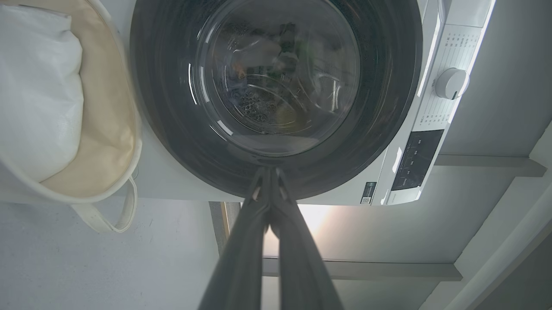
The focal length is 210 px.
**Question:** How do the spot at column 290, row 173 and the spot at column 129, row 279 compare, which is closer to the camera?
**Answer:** the spot at column 290, row 173

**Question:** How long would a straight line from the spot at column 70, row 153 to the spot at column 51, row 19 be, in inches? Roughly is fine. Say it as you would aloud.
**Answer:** nine inches

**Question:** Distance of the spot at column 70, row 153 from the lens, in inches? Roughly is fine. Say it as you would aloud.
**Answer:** fourteen inches

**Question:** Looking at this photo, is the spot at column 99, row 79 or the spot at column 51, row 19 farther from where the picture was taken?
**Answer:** the spot at column 99, row 79

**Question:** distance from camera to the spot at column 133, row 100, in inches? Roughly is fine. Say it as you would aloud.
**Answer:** seventeen inches

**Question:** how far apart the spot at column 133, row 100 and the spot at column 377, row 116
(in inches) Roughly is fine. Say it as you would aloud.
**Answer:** nineteen inches

